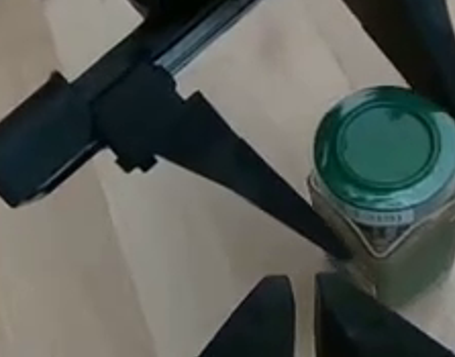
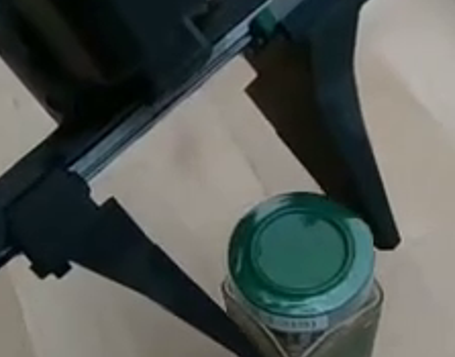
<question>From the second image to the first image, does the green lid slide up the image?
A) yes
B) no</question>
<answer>A</answer>
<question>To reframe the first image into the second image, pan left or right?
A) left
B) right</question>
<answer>B</answer>
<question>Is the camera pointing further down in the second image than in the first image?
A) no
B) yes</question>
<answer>A</answer>
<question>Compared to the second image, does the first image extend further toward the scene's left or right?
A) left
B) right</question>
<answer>A</answer>
